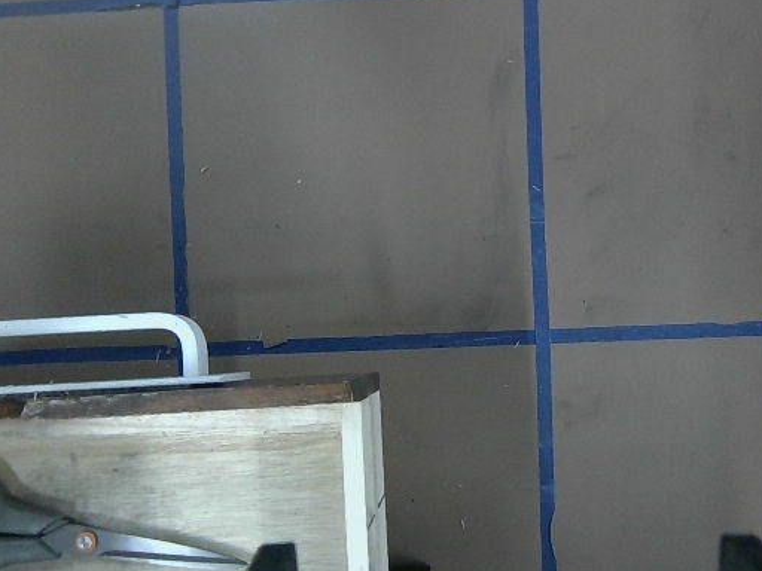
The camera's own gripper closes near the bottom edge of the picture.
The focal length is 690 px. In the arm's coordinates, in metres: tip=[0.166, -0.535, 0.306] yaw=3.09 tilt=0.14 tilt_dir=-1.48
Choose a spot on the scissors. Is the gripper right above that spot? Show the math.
Scissors: pixel (14, 531)
Spot straight below the gripper: (484, 401)
Gap right in the picture ≈ -0.239 m
Gap up in the picture ≈ -0.045 m
Picture right, in the arm's axes = (cos(yaw), sin(yaw)) = (cos(3.09), sin(3.09)) = (-0.999, 0.052)
Picture up, in the arm's axes = (-sin(yaw), cos(yaw)) = (-0.052, -0.999)
Move = gap right * picture right + gap up * picture up = -0.239 * (-0.999, 0.052) + (-0.045) * (-0.052, -0.999) = (0.241, 0.033) m
Target = tip + move = (0.166, -0.535) + (0.241, 0.033) = (0.407, -0.502) m
Distance to move = sqrt(0.241^2 + 0.033^2) = 0.243 m
Lined up (within 0.02 m)? 0.243 >= 0.02, so no
